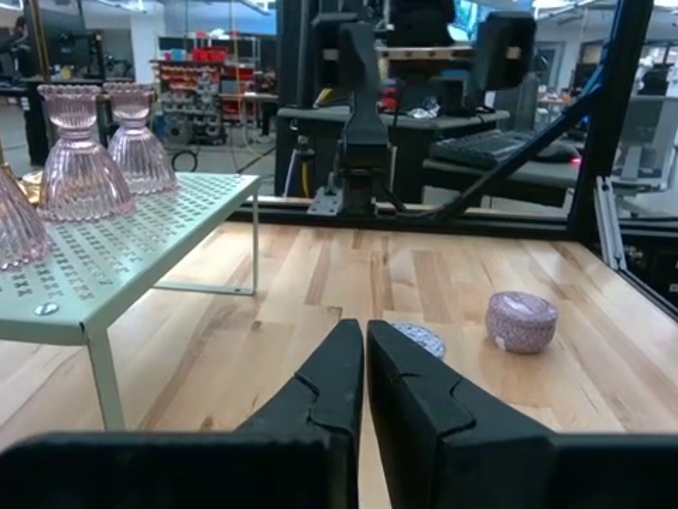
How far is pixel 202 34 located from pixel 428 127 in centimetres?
294.1

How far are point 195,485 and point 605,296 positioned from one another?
565 millimetres

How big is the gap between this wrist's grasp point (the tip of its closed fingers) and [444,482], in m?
0.053

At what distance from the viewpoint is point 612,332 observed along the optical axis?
442 mm

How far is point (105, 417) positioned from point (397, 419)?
0.187 metres

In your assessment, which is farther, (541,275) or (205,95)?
(205,95)

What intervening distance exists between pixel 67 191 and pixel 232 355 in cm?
17.9

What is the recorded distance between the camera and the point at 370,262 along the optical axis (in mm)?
573

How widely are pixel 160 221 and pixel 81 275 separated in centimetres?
8.8

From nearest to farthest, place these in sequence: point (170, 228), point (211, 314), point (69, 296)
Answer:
point (69, 296)
point (170, 228)
point (211, 314)

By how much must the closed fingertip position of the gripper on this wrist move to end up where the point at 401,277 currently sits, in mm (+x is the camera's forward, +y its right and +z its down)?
(424, 66, 7)

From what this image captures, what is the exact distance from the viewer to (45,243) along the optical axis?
0.863 feet

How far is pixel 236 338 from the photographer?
0.403 meters

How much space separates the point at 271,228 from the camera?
66.5cm

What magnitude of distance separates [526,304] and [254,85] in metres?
3.299

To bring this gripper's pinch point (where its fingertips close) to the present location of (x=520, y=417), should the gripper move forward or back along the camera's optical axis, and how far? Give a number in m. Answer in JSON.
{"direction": "back", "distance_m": 0.047}

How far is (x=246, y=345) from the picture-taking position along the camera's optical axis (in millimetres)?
396

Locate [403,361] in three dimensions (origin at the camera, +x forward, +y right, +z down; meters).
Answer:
(0.082, 0.011, 0.019)

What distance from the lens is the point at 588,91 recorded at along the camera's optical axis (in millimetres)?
610

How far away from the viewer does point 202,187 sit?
0.395 metres

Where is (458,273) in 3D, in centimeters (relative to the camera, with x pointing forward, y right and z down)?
(55.2, 14.2, 2.3)

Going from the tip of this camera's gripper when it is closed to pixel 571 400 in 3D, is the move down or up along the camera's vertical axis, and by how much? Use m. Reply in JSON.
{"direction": "down", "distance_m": 0.091}

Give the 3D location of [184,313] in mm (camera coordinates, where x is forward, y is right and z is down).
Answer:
(446, -153, 58)

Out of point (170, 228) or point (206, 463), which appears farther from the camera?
point (170, 228)

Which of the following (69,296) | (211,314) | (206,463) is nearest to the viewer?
(206,463)

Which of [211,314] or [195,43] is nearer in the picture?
[211,314]

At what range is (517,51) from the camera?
14.82 inches
